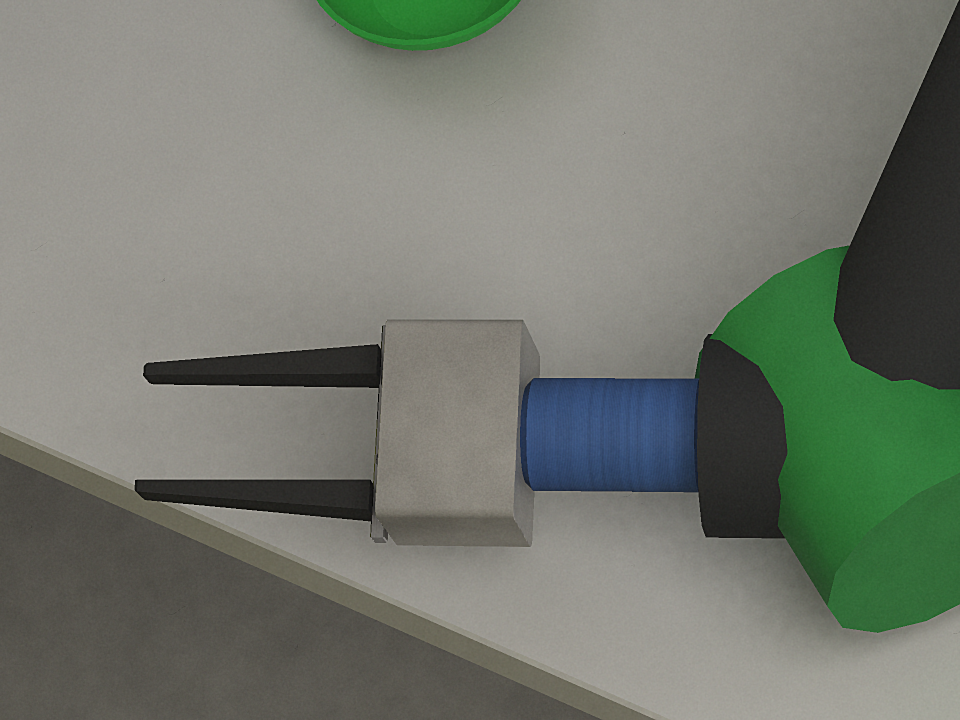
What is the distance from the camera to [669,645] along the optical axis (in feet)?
5.16

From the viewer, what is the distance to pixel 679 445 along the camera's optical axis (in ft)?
4.96

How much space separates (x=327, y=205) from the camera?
1.72m

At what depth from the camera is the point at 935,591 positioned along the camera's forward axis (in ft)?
4.98

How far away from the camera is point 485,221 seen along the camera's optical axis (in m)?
1.70

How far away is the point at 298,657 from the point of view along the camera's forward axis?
2.39 metres

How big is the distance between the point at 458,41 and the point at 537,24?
0.166 ft

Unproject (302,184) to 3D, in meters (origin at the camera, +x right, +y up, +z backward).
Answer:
(-0.083, 0.082, -1.725)

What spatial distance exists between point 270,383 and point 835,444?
25.4 cm

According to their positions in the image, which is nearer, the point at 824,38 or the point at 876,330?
the point at 876,330

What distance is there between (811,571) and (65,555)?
104.8cm

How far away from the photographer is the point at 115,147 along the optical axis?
175.2cm

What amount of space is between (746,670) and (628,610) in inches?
2.32

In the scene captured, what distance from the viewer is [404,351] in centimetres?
153.2

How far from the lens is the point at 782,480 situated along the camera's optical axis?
1.49 metres

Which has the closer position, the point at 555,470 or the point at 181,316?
the point at 555,470

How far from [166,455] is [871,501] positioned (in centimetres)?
35.9

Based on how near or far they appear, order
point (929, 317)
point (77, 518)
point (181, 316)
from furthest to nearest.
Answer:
point (77, 518) > point (181, 316) > point (929, 317)

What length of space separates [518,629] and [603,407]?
12.3 cm

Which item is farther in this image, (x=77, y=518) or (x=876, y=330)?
(x=77, y=518)

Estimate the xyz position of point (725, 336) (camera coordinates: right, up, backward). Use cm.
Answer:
(10.0, 1.0, -151.4)

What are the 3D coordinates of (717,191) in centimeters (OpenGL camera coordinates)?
(10.8, 7.7, -168.8)

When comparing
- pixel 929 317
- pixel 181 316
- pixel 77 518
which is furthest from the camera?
pixel 77 518
